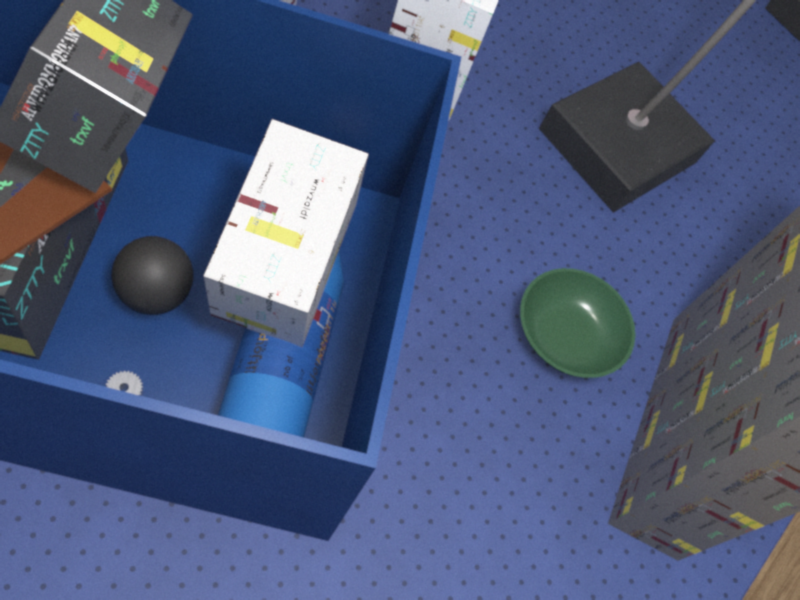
Question: The box at 284,233 vs the bowl at 577,323: is the first one farther from the camera? Reply YES or NO.
Answer: NO

Question: Is the ball at 152,275 less than 140 centimetres out from the lens? Reply YES or NO.
Answer: YES

Question: How far off is pixel 67,189 from whoever took this picture? Say it as you would aloud.
Answer: fifty-five centimetres

